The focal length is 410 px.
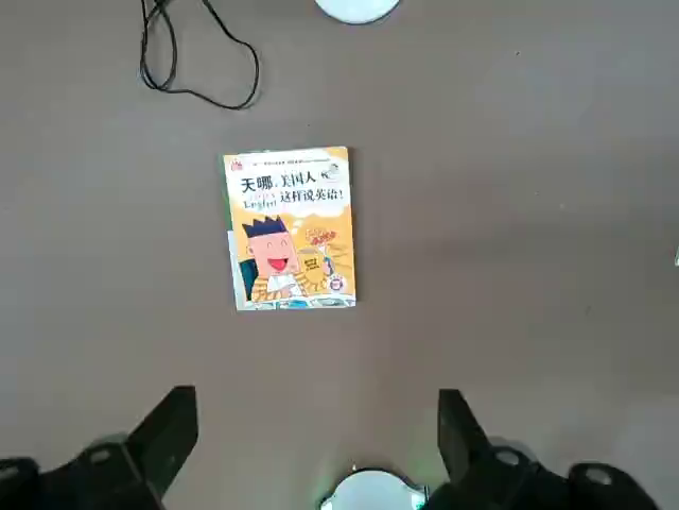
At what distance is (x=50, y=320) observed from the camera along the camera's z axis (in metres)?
0.69

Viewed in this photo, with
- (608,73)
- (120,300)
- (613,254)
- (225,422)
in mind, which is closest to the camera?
(608,73)

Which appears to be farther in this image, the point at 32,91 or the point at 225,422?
the point at 225,422

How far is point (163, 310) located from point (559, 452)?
728 millimetres

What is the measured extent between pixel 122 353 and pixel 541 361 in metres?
0.70

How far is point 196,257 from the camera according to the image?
0.65 metres

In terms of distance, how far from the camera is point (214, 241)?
2.105ft

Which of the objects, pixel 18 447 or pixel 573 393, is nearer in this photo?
pixel 573 393

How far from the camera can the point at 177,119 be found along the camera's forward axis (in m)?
0.60

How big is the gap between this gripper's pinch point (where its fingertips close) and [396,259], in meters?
0.49

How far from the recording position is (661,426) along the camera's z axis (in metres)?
0.70

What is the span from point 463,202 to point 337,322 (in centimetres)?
27.0

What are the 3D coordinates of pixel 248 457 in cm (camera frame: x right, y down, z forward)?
(-16.9, 35.8, 74.6)

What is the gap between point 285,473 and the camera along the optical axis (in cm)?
75.2

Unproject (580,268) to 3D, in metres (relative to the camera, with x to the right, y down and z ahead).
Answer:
(0.371, 0.011, 0.633)

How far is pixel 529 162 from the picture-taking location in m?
0.59

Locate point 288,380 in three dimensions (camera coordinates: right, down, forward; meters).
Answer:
(-0.091, 0.204, 0.701)

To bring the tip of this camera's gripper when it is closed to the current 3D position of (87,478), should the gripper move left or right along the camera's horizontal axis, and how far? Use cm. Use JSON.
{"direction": "left", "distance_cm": 4.7}

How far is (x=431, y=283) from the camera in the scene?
648 mm

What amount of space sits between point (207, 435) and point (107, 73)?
1.992 ft

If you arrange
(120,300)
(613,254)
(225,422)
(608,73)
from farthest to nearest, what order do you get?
1. (225,422)
2. (120,300)
3. (613,254)
4. (608,73)

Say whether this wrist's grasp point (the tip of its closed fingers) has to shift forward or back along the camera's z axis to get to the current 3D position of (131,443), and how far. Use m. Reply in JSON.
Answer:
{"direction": "back", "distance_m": 0.048}

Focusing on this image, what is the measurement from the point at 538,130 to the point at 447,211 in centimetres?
17.0

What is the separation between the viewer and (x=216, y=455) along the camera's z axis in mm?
747

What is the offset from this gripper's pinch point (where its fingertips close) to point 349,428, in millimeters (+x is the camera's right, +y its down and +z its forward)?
(23, 244, 567)

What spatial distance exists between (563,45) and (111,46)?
0.62 meters

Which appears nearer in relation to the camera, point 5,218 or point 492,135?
point 492,135
